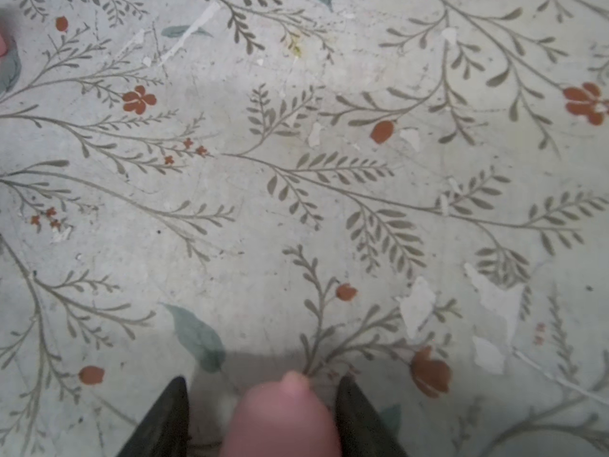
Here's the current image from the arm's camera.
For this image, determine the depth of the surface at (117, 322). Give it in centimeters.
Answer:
around 10.2 cm
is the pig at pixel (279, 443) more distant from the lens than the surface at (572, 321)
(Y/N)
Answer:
N
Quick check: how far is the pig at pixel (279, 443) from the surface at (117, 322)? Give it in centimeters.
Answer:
around 6.5 cm
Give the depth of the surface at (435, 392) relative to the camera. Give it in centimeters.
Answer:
around 10.5 cm
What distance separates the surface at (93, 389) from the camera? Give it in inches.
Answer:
around 3.8 in
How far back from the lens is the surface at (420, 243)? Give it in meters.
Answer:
around 0.117 m
